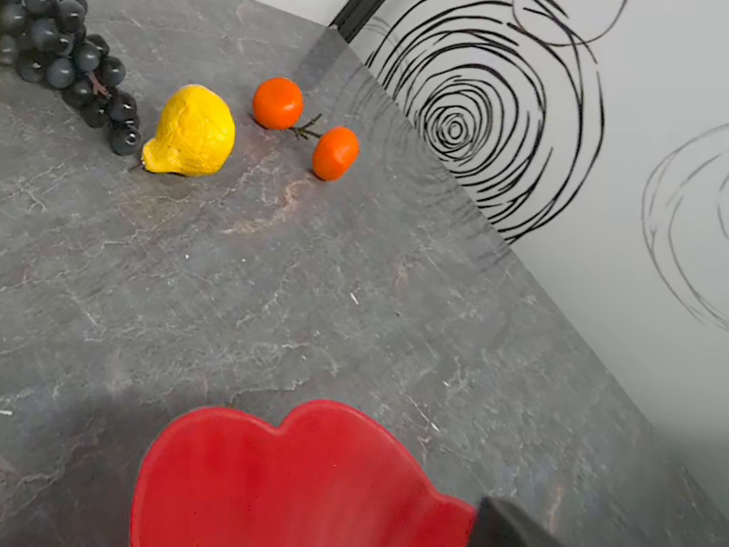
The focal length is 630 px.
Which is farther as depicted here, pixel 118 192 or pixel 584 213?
pixel 584 213

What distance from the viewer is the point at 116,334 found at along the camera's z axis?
0.293 meters

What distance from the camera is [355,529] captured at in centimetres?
30.6

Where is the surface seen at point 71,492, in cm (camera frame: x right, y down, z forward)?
(-11.2, 8.0, 23.6)

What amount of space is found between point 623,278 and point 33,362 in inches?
25.99

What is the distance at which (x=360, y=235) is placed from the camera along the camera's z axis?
0.538m

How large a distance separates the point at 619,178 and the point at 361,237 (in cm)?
35.9

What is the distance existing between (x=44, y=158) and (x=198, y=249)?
0.345 feet

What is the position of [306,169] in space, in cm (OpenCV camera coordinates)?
(-5.0, -8.2, 54.0)

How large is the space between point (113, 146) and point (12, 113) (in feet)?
0.214

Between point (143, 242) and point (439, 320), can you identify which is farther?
point (439, 320)

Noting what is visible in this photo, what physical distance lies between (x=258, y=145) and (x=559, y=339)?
34.7 centimetres

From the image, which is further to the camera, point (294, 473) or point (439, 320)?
point (439, 320)

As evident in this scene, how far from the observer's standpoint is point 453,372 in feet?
1.670

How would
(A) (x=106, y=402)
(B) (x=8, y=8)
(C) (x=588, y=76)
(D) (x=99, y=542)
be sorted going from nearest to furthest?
(D) (x=99, y=542) → (A) (x=106, y=402) → (B) (x=8, y=8) → (C) (x=588, y=76)

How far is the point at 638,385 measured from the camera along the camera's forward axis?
77.8cm

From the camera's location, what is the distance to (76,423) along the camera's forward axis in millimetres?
253

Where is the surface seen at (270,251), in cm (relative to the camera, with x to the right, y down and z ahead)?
(-6.5, -1.4, 43.1)

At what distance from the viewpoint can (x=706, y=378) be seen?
750mm

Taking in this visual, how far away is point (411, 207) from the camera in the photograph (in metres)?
0.645

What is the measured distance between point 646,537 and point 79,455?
450 millimetres

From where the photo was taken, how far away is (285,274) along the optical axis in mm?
427

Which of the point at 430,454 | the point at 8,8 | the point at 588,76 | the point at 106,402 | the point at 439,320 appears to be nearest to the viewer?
the point at 106,402
